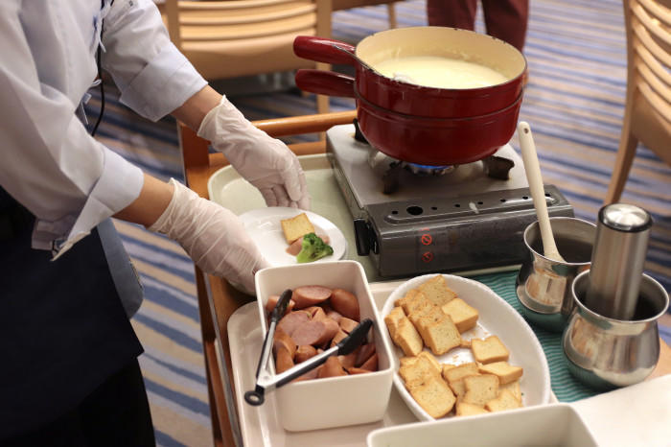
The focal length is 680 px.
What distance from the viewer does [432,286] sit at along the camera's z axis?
104cm

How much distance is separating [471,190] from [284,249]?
0.35 metres

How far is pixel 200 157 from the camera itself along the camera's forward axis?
1445 millimetres

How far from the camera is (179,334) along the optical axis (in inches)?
88.5

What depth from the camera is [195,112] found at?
132 cm

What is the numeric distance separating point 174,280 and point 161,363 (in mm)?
388

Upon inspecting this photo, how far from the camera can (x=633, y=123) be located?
7.22 feet

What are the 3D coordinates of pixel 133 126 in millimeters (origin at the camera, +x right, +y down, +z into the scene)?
(-983, -474, 3303)

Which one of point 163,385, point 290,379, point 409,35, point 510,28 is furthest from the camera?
point 510,28

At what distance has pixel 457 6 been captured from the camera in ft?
9.88

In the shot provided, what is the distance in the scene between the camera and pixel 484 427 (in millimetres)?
762

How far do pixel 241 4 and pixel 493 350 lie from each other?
6.38 feet

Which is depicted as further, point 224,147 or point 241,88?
point 241,88

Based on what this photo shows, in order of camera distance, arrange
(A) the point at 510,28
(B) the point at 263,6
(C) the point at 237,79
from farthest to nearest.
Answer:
(C) the point at 237,79
(A) the point at 510,28
(B) the point at 263,6

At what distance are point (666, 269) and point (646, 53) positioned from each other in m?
0.81

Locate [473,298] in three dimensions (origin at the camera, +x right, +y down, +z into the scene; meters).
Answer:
(0.21, 0.12, 1.04)

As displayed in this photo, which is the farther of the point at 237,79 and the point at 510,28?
the point at 237,79

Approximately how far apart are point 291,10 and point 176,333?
4.19ft

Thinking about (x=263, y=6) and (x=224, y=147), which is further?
(x=263, y=6)

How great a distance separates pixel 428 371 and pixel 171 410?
4.26 ft

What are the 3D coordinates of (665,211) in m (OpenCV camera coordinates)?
(1.31, -0.05, 2.70)

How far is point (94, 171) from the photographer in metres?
0.96

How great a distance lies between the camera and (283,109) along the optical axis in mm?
3344
